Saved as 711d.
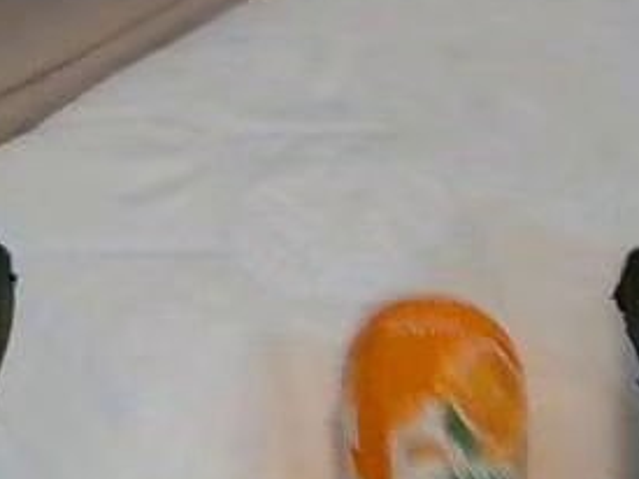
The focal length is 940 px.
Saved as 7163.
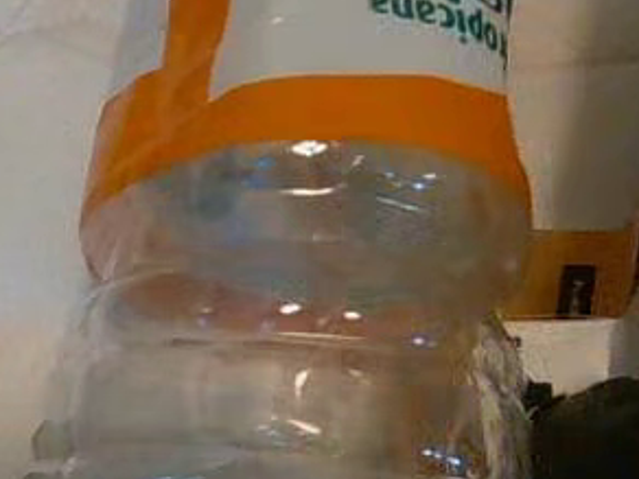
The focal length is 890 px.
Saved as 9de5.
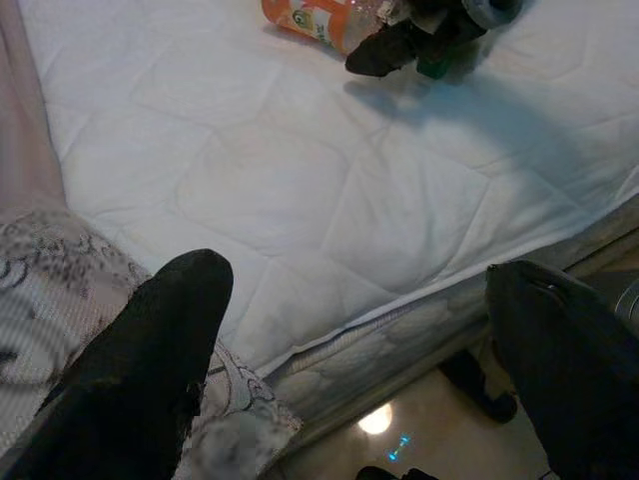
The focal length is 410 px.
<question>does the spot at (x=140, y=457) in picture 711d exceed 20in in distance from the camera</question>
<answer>No.</answer>
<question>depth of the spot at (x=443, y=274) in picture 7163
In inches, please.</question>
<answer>3.6</answer>
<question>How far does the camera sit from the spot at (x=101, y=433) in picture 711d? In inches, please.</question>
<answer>12.4</answer>
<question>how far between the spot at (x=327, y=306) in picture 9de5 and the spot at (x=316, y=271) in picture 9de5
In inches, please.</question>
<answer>1.1</answer>
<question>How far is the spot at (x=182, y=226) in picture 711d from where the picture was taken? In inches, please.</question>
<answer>15.8</answer>
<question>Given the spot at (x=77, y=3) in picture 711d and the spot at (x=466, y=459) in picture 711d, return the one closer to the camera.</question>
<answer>spot at (x=466, y=459) in picture 711d</answer>
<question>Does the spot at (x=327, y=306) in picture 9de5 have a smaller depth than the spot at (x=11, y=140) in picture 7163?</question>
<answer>No.</answer>
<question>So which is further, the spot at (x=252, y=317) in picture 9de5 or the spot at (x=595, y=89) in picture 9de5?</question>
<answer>spot at (x=595, y=89) in picture 9de5</answer>
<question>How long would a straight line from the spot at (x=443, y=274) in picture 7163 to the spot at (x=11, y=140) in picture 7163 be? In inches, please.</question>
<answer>3.1</answer>
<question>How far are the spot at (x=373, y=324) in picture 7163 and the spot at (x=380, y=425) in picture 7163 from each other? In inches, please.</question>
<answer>0.4</answer>
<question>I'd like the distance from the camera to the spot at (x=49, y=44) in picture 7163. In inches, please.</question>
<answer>5.8</answer>
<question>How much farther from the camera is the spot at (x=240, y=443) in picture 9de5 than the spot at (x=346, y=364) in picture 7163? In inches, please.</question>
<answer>4.9</answer>
